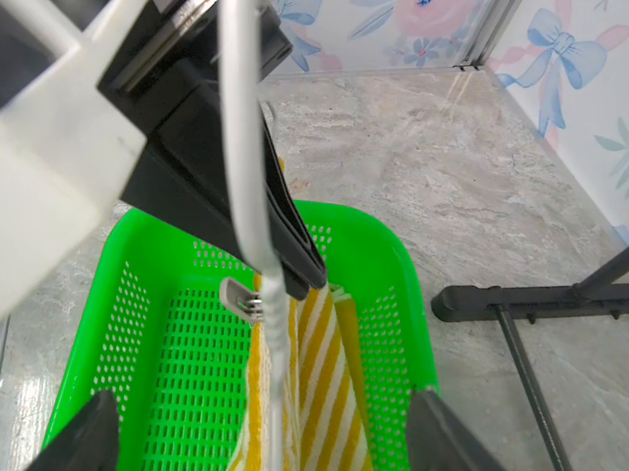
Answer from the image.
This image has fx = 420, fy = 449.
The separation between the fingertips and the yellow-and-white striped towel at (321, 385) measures 26 cm.
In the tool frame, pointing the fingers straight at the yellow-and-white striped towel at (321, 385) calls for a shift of 4 cm right and 20 cm down.
